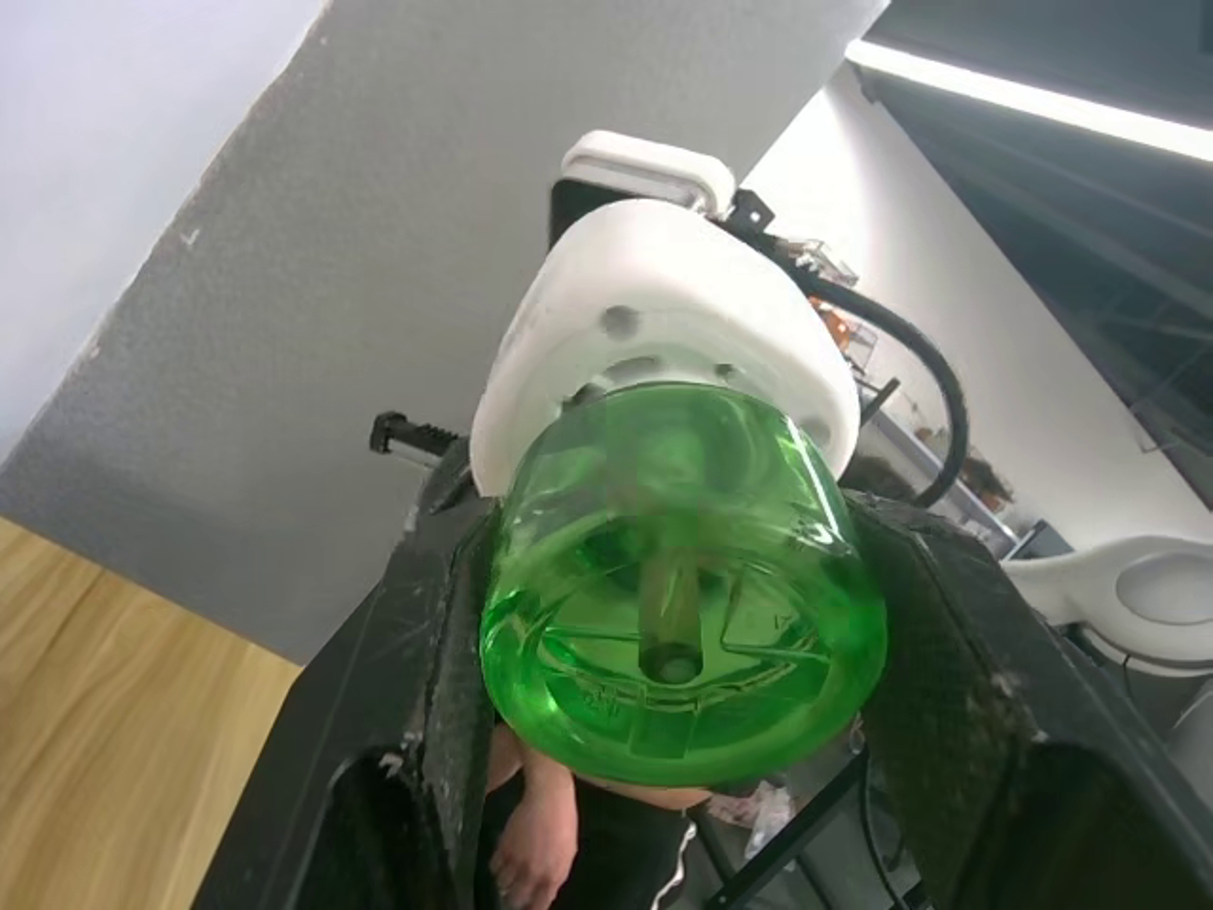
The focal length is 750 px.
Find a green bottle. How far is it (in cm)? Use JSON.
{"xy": [685, 626], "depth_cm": 7.9}
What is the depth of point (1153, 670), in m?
0.276
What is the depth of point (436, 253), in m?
0.654
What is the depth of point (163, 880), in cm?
32.7
